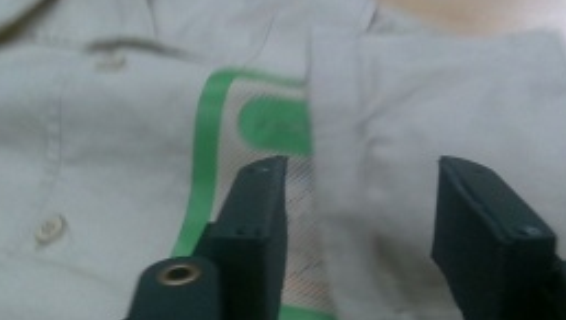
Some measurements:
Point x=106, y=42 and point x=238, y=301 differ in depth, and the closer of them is point x=238, y=301.
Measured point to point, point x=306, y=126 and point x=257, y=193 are 0.104 metres apart.
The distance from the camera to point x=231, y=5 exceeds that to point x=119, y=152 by 0.067 metres.
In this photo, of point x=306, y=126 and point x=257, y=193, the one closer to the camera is point x=257, y=193.
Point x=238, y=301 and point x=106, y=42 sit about 0.223 metres from each other.
